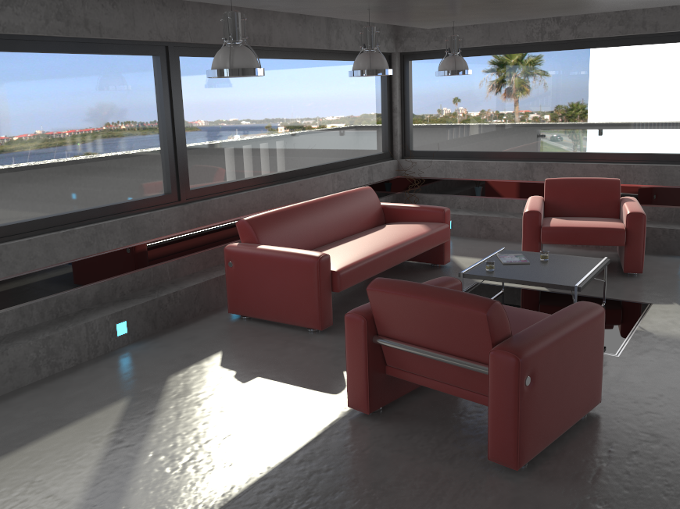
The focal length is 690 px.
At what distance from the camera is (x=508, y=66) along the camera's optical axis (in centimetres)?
902

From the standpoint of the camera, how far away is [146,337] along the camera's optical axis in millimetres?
5787

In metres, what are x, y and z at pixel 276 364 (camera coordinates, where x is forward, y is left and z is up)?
(5.12, 0.47, -0.81)

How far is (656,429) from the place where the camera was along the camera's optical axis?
401 centimetres

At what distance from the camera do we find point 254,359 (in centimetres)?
524

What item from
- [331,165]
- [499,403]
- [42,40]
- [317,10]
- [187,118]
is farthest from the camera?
[331,165]

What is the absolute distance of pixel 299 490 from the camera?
3.50 metres

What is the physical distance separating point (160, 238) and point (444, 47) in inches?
196

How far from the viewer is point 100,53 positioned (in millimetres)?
5616

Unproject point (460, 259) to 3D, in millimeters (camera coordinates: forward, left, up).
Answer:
(8052, -1392, -57)

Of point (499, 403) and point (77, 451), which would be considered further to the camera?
point (77, 451)

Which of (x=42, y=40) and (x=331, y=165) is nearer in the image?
(x=42, y=40)

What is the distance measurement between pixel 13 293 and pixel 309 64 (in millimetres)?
4502

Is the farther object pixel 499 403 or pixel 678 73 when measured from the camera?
pixel 678 73

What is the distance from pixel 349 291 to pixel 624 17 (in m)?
4.56

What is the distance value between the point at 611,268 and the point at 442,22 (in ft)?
10.4

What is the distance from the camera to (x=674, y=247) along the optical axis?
25.9ft

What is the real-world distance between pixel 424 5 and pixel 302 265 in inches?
95.7

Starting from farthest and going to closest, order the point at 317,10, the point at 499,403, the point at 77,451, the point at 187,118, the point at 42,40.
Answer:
the point at 187,118 > the point at 317,10 > the point at 42,40 > the point at 77,451 > the point at 499,403

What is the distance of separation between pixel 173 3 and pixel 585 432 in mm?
4823

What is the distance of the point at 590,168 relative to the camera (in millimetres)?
8570

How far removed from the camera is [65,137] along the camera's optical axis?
5.48 metres

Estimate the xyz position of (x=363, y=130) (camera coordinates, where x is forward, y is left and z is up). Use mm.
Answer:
(9354, -311, 1677)
